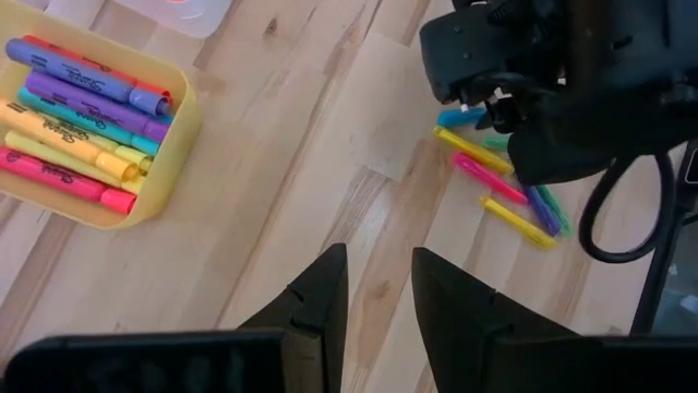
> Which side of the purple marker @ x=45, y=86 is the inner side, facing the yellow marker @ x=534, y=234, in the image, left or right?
right
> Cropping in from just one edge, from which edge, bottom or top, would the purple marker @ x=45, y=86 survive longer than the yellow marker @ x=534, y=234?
bottom
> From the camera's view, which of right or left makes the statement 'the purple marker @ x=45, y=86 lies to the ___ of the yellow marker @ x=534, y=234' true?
left
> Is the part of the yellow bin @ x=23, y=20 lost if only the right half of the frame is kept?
yes
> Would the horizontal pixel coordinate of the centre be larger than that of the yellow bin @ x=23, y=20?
yes
